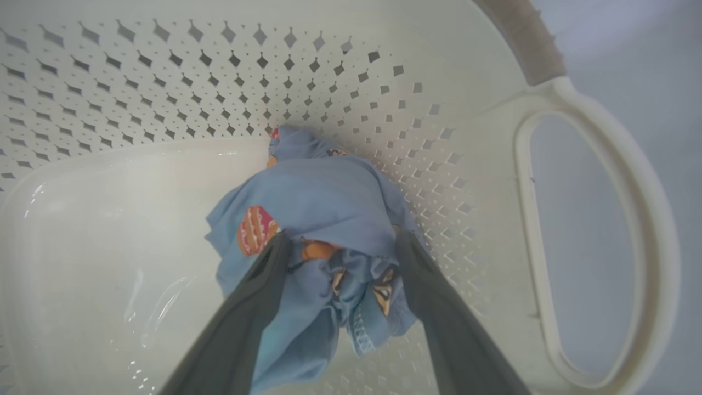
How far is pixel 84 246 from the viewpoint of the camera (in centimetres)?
14.7

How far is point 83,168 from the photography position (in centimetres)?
14.1

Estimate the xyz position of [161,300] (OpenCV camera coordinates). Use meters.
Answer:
(-0.117, 0.070, 0.165)

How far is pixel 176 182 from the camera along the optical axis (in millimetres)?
157

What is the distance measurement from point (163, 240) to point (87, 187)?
0.05 metres

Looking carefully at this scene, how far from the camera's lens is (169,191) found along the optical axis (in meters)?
0.16

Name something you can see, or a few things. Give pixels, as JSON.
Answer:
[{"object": "oval handle", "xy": [655, 247]}, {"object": "clothes", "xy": [323, 192]}, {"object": "basket", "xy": [164, 82]}]

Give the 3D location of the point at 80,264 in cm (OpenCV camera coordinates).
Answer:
(-15.4, 4.4, 14.8)

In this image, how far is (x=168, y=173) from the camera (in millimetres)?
156

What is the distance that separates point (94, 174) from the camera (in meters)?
0.14

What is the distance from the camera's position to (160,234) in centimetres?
16.1

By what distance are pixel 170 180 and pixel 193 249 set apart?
0.05 m

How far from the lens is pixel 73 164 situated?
13.7 cm
